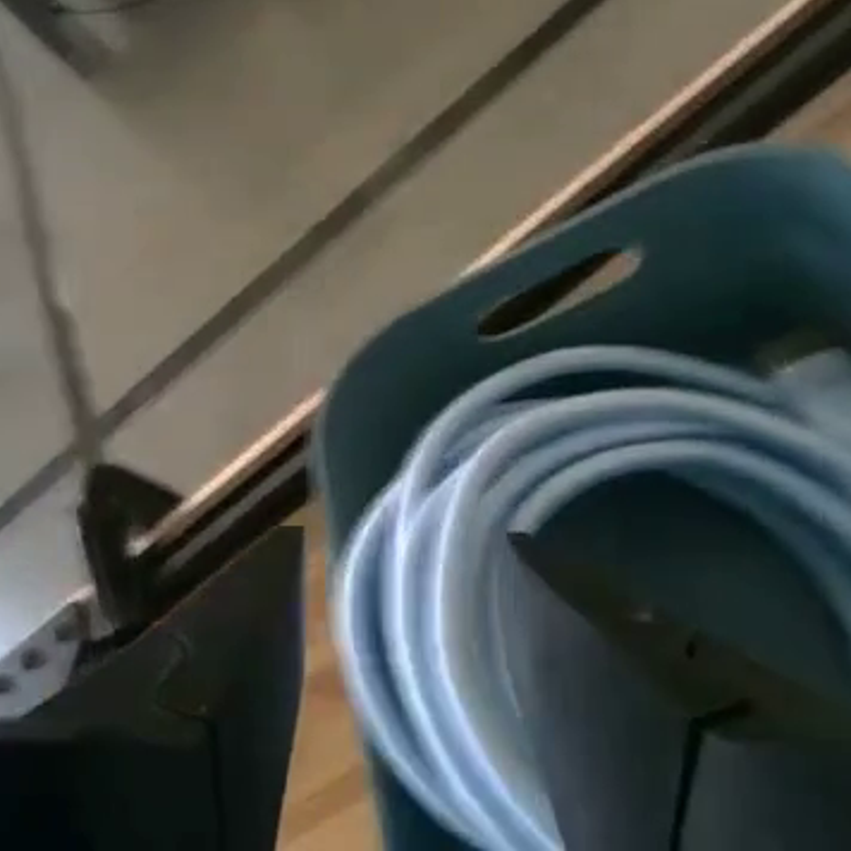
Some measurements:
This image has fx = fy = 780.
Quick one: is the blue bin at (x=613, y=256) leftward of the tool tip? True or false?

False

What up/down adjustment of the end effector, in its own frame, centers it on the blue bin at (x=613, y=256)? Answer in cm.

2.6 cm up

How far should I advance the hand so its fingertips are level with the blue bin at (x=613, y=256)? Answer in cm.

13.2 cm

